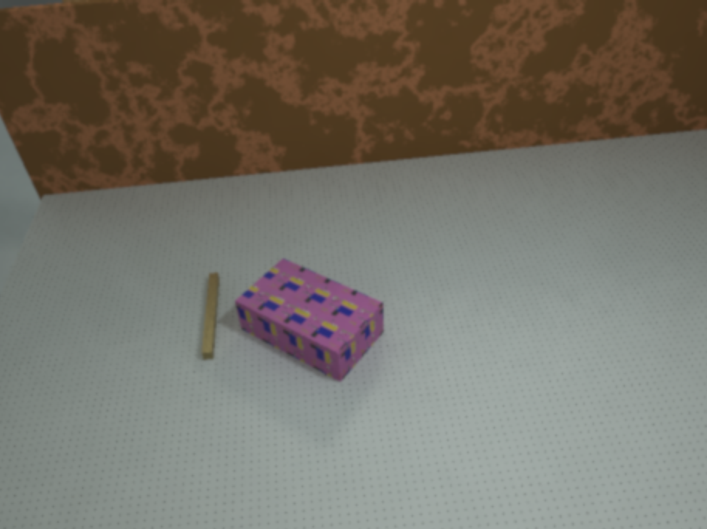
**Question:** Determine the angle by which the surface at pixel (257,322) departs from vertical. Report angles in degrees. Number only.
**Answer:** 1

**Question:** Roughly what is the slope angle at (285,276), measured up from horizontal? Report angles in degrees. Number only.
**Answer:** 0

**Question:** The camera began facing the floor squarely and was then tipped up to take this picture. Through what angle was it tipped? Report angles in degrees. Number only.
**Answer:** 49

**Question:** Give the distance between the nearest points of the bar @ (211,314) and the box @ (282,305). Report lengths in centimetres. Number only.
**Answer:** 4.7

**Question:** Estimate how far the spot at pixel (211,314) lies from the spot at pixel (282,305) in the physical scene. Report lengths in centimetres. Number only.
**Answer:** 15.6

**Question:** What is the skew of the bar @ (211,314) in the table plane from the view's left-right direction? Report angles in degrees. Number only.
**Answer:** 84

